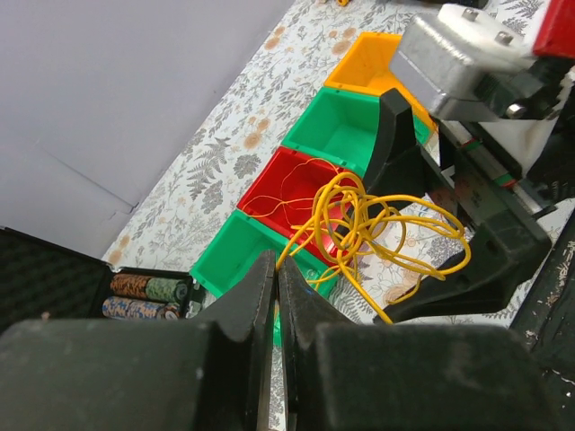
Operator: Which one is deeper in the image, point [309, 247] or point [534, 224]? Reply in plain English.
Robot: Point [309, 247] is the farther one.
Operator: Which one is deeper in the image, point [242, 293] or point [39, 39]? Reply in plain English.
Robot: Point [39, 39] is the farther one.
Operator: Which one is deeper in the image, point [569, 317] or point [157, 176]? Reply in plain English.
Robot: Point [157, 176] is the farther one.
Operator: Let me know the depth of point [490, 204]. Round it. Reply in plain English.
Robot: About 7 inches from the camera.
